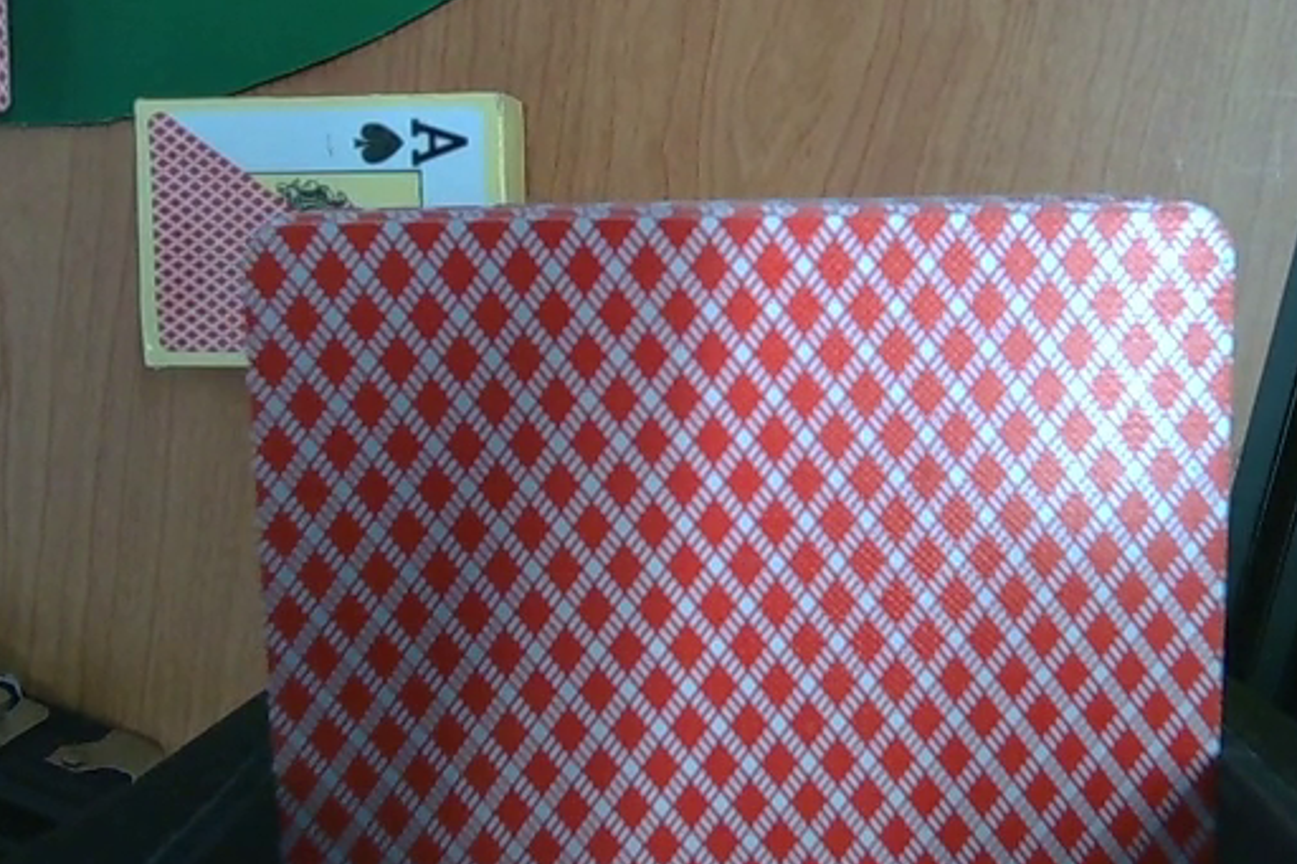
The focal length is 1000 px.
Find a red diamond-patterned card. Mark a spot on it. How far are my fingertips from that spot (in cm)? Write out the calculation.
Where the fingertips would meet: pixel (760, 681), depth ~ 9.5 cm
Red diamond-patterned card: pixel (743, 561), depth ~ 6.3 cm
Forward = object depth - fingertip depth = 6.3 - 9.5 = -3.2 cm
Right of the fingertips ~ -0.1 cm
Down from the fingertips ~ -1.9 cm
Total distance = sqrt(forward**2 + right**2 + down**2) = sqrt((-3.2)**2 + (-0.1)**2 + (-1.9)**2) = 3.7 cm
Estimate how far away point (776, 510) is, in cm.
6.3
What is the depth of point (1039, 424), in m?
0.064
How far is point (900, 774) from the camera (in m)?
0.062
